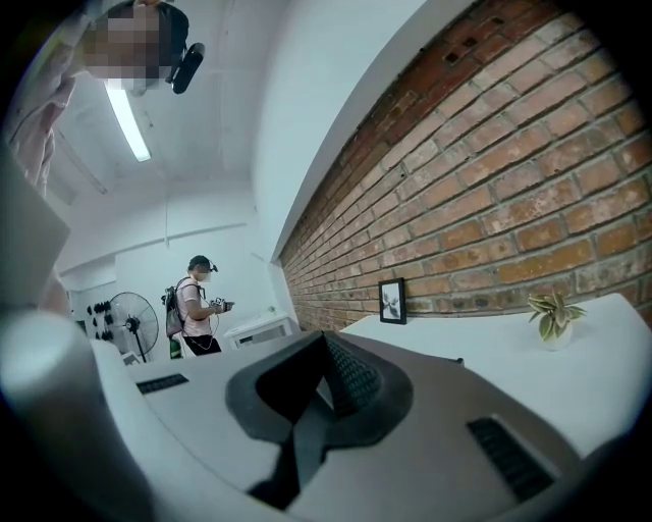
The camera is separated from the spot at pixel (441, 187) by 32 cm.
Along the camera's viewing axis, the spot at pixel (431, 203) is 35 cm out.
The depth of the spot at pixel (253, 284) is 203 cm.
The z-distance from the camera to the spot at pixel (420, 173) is 36 cm.
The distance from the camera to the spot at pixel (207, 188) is 204 cm.
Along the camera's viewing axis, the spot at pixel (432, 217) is 36 cm out.
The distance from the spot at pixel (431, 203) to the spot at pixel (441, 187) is 5 cm.
